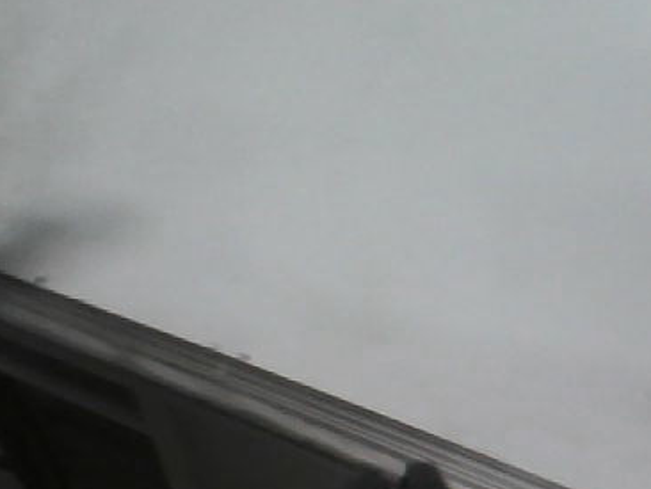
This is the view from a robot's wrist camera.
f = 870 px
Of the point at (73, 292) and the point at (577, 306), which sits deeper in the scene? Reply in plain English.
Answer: The point at (73, 292), by depth.
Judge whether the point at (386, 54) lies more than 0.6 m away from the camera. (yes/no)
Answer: No.
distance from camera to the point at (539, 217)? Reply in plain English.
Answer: It's about 0.277 m away.
